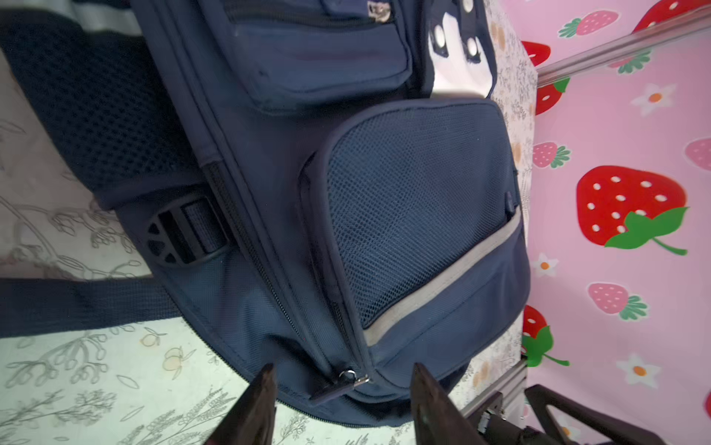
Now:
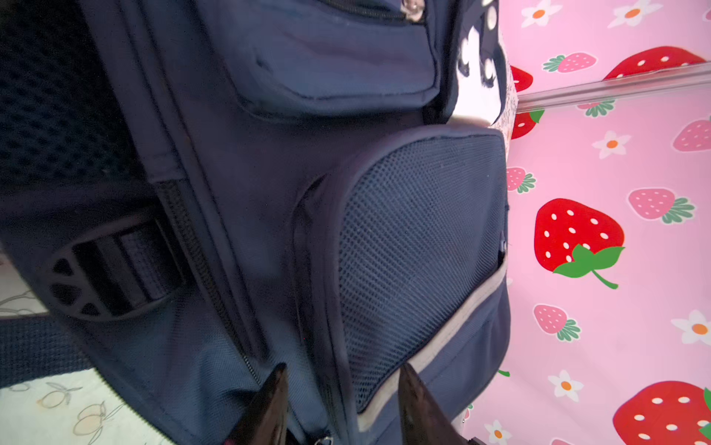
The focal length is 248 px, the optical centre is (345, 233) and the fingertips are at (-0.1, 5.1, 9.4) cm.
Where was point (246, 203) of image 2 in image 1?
[264, 175]
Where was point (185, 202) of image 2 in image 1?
[223, 176]
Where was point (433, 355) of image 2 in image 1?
[435, 293]
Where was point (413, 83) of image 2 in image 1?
[386, 69]
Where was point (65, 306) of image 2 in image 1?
[155, 256]
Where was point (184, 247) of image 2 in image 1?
[226, 211]
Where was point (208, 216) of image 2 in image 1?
[239, 185]
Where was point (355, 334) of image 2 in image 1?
[354, 268]
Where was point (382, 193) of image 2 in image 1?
[359, 153]
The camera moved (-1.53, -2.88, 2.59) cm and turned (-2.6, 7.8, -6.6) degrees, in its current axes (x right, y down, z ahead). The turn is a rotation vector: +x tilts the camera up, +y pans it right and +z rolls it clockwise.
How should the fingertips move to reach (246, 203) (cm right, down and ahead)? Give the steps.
In image 1: (264, 175)
Lens distortion: small
Corrected for the turn = (264, 175) rotated by (2.6, -7.8, 6.6) degrees = (232, 148)
Parallax in y = 148 - 203 = -55 px
Pixels from centre = 148 - 233 = -85 px
Depth = (focal length · move down - pixels from centre · move ahead) / parallax = (248 · (-2.88) - (-85) · 2.59) / (-55) = (-714.24 - (-220.15)) / (-55) = -494.09 / (-55) = 9.0 cm
Right of the camera = (x - centre x) · depth / focal length = (246 - 345) · 9.0 / 248 = -3.6 cm
Down from the camera = (y - centre y) · depth / focal length = (203 - 233) · 9.0 / 248 = -1.1 cm
From the fingertips = (right, down, depth) - fingertips = (-3.6, -1.1, 9.0) - (-0.1, 5.1, 9.4) = (-3.5, -6.2, -0.4) cm
Would the fingertips close on that exact spot? no
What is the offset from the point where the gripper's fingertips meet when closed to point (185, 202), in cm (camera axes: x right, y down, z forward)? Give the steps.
In image 1: (223, 176)
Lens distortion: small
Corrected for the turn = (223, 176) rotated by (2.6, -7.8, 6.6) degrees = (185, 142)
Parallax in y = 142 - 202 = -60 px
Pixels from centre = 142 - 233 = -91 px
Depth = (focal length · move down - pixels from centre · move ahead) / parallax = (248 · (-2.88) - (-91) · 2.59) / (-60) = (-714.24 - (-235.69)) / (-60) = -478.55 / (-60) = 8.0 cm
Right of the camera = (x - centre x) · depth / focal length = (185 - 345) · 8.0 / 248 = -5.2 cm
Down from the camera = (y - centre y) · depth / focal length = (202 - 233) · 8.0 / 248 = -1.0 cm
From the fingertips = (right, down, depth) - fingertips = (-5.2, -1.0, 8.0) - (-0.1, 5.1, 9.4) = (-5.1, -6.1, -1.4) cm
Would the fingertips close on that exact spot? no
